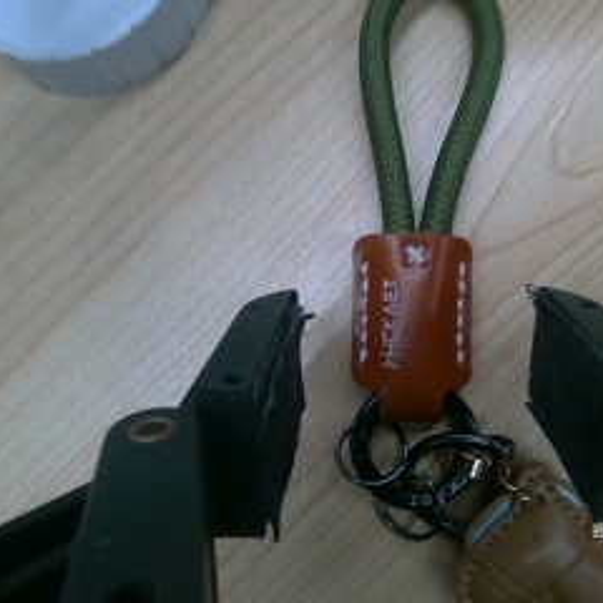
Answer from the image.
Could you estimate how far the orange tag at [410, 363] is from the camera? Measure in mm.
114 mm.
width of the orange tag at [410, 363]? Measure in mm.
The orange tag at [410, 363]: about 24 mm.
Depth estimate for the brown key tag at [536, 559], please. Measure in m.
It's 0.107 m away.
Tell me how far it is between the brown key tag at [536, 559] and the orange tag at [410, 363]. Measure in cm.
Straight line: 4.6 cm.
